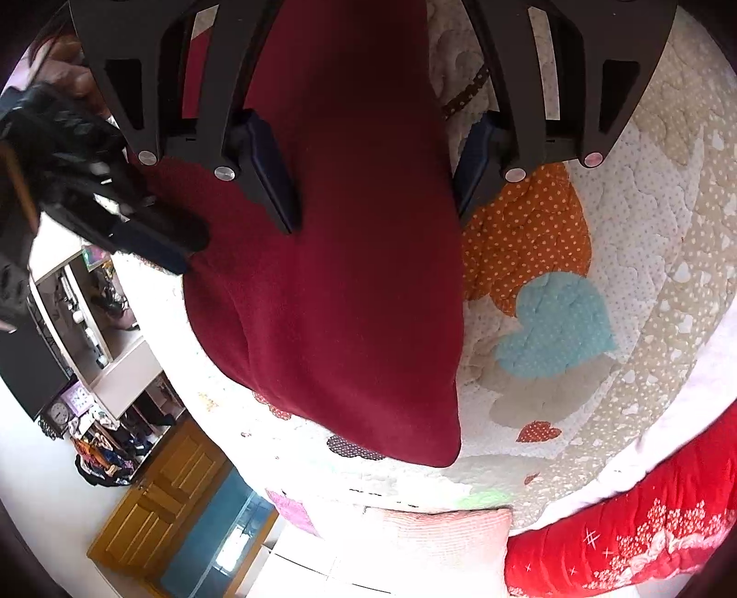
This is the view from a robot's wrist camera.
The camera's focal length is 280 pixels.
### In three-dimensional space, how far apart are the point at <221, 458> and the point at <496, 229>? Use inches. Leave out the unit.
145.5

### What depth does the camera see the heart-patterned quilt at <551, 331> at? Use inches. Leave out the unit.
7.3

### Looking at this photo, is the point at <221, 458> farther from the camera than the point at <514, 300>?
Yep.

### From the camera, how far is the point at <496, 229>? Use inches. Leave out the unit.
6.2

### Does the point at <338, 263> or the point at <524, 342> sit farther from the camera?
point at <524, 342>

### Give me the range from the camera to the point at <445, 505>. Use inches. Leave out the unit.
15.2

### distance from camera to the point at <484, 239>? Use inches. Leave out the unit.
6.4

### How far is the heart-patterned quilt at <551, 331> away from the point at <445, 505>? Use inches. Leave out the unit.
15.6

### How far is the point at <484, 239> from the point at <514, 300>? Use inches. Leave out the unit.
2.0

